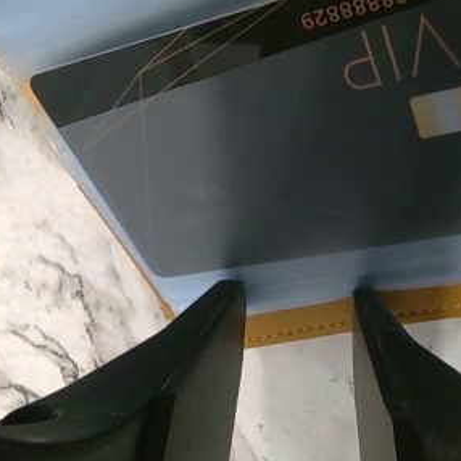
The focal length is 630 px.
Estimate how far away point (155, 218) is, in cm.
14.0
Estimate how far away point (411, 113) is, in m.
0.12
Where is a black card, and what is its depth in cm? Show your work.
Location: (324, 121)
Edge pixels: (251, 10), (313, 255)
Apparent size = √((313 − 251)² + (255 − 10)²) = 253 px
True size ≈ 5.3 cm
Depth = focal length × true size ÷ apparent size = 630 × 5.3 ÷ 253 = 13.2 cm
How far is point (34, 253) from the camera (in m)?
0.17
